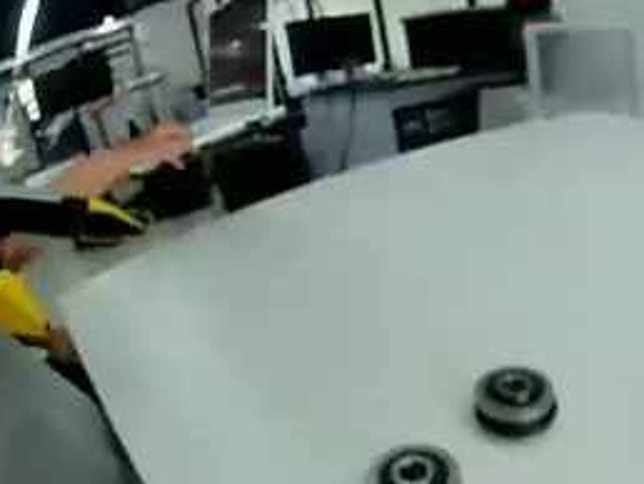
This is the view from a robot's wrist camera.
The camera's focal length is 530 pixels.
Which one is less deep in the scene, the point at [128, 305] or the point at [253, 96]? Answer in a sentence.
Between the point at [128, 305] and the point at [253, 96], the lens is nearest to the point at [128, 305].
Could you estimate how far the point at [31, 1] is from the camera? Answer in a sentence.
Measured from the camera, the point at [31, 1] is 4176 mm away.
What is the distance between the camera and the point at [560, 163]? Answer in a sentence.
The point at [560, 163] lies at roughly 717 mm from the camera.
